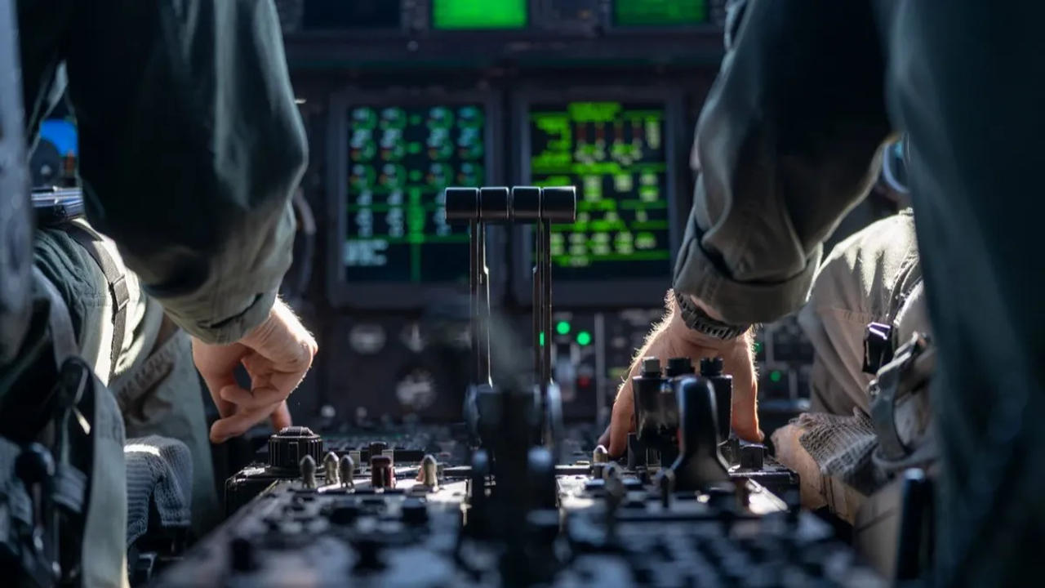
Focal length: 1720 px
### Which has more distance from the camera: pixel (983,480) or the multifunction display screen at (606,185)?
the multifunction display screen at (606,185)

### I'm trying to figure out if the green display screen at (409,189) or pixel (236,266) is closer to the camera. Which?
pixel (236,266)

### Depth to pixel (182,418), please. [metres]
approximately 1.63 m

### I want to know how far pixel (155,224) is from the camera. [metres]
approximately 1.02 m

